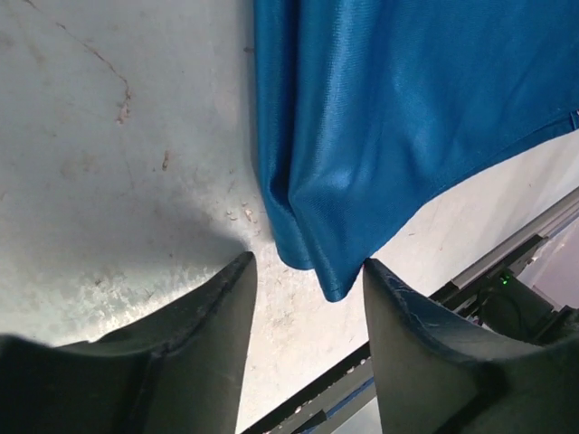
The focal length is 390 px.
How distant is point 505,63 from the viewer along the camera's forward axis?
17.3cm

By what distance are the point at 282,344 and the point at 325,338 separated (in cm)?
4.3

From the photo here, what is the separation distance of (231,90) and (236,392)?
87mm

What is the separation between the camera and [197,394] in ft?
0.26

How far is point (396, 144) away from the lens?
156mm

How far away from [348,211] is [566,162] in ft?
1.06

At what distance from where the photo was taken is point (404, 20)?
4.80 inches

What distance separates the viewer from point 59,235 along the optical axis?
3.98 inches

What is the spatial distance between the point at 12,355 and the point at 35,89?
0.06 meters

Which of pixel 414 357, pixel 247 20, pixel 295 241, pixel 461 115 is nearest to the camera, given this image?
pixel 414 357

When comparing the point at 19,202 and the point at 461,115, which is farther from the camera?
the point at 461,115

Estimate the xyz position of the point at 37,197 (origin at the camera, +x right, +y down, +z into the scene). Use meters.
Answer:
(-0.058, -0.004, 0.092)

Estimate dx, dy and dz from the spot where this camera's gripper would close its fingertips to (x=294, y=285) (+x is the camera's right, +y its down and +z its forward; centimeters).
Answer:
(-0.4, 1.4, 3.7)

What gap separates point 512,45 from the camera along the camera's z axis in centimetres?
16.8

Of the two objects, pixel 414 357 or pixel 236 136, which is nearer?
pixel 414 357

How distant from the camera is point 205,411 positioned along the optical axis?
0.08 metres

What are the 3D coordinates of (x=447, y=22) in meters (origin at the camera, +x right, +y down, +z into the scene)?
(0.056, -0.069, 0.134)

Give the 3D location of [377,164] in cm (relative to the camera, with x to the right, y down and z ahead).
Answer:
(3.5, -2.1, 15.4)

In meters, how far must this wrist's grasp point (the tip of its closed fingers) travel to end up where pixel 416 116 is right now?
0.07

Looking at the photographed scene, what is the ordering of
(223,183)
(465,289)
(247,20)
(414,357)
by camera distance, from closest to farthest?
(414,357) < (247,20) < (223,183) < (465,289)

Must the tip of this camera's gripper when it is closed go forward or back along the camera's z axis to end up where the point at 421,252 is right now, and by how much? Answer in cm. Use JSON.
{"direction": "forward", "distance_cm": 11.3}

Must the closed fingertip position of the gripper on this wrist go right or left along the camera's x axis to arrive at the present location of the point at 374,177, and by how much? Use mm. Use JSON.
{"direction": "right", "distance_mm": 28}

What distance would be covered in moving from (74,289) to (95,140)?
0.05 meters

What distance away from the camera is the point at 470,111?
17.8cm

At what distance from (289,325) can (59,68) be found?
162 mm

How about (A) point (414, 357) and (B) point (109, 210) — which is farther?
(B) point (109, 210)

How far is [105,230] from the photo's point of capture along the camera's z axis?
0.11 metres
